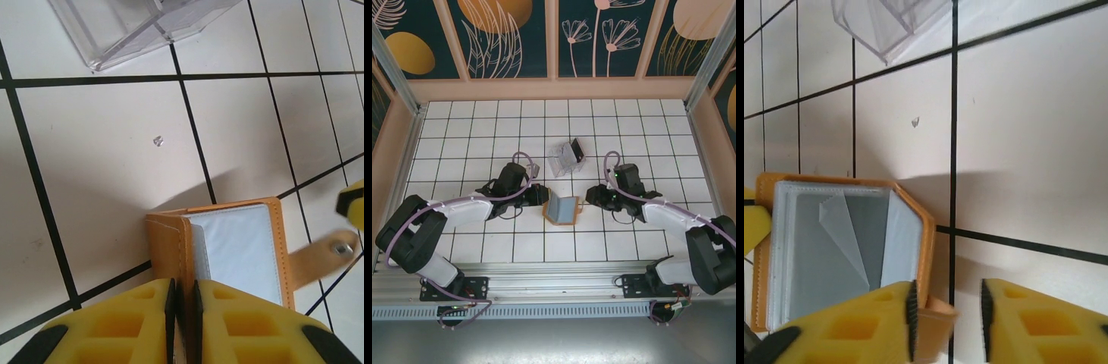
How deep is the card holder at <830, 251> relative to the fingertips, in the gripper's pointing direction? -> ~77 mm
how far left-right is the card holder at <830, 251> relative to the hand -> 71 mm to the left
